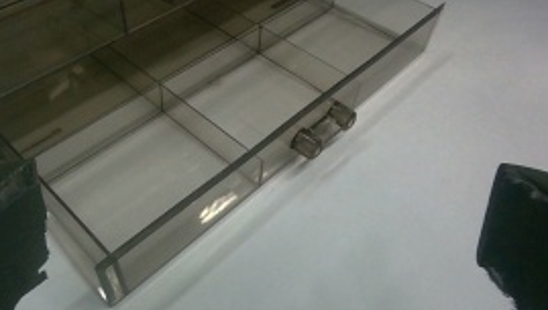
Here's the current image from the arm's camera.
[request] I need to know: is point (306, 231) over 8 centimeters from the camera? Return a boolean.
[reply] true
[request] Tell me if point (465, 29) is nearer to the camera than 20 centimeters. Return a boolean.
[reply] false
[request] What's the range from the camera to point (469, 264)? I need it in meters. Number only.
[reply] 0.181
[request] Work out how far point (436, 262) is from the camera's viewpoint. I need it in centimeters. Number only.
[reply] 18.0
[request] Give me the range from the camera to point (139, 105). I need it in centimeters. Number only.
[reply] 22.3
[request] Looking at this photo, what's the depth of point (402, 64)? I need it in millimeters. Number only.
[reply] 255
